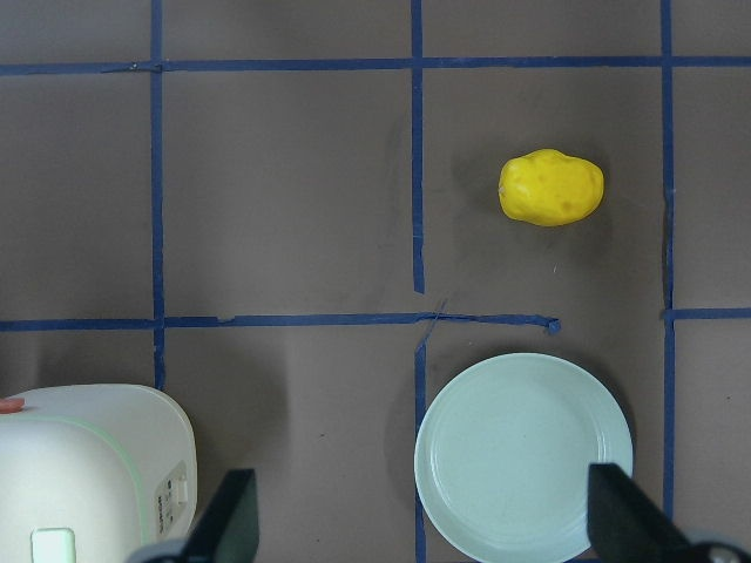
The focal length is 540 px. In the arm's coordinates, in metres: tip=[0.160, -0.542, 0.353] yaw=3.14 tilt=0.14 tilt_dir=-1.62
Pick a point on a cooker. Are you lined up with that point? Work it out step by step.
Cooker: pixel (94, 469)
Spot straight below the gripper: (390, 358)
Offset right in the image ≈ -0.192 m
Offset up in the image ≈ -0.049 m
Image right, in the arm's axes = (cos(yaw), sin(yaw)) = (cos(3.14), sin(3.14)) = (-1.000, 0.002)
Image up, in the arm's axes = (-sin(yaw), cos(yaw)) = (-0.002, -1.000)
Move = offset right · image right + offset up · image up = -0.192 · (-1.000, 0.002) + (-0.049) · (-0.002, -1.000) = (0.192, 0.049) m
Target = tip + move = (0.160, -0.542) + (0.192, 0.049) = (0.352, -0.493) m
Length of the move = √(0.192² + 0.049²) = 0.198 m
Lined up (within 0.02 m)? 0.198 ≥ 0.02, so no
